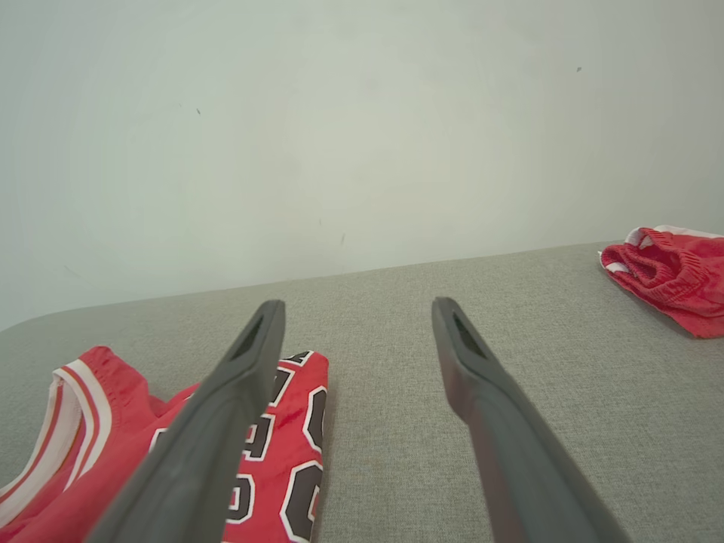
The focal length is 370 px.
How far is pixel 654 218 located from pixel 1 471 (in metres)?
0.84

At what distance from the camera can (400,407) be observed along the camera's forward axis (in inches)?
9.88

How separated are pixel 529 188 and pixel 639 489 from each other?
49.6 cm

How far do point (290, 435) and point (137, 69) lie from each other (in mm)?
646

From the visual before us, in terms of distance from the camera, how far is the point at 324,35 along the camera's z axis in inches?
21.75

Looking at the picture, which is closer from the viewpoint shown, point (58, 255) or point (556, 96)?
point (556, 96)

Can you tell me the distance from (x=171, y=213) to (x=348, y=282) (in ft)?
1.35

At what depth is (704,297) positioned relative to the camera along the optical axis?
261 mm

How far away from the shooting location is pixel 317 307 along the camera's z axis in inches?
16.03

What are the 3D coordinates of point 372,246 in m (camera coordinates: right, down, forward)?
(0.017, -0.043, 0.660)

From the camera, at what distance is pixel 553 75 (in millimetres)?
534

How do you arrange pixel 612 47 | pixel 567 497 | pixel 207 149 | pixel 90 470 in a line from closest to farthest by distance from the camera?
pixel 567 497 < pixel 90 470 < pixel 612 47 < pixel 207 149

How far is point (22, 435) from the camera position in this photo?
0.29 metres

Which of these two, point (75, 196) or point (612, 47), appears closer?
point (612, 47)

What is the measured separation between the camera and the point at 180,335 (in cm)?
40.1

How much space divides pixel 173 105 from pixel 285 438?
0.60 metres

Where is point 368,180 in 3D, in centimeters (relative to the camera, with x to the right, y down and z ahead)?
(1.0, -14.8, 62.0)

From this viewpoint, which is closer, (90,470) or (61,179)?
(90,470)

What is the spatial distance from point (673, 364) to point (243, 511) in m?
0.29

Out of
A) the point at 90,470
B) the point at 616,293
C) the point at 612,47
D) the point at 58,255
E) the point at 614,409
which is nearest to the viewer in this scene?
the point at 90,470

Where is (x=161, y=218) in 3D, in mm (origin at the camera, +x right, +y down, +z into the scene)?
(-366, -96, 690)

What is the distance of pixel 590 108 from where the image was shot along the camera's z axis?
0.54 m

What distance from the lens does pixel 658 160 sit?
1.813ft
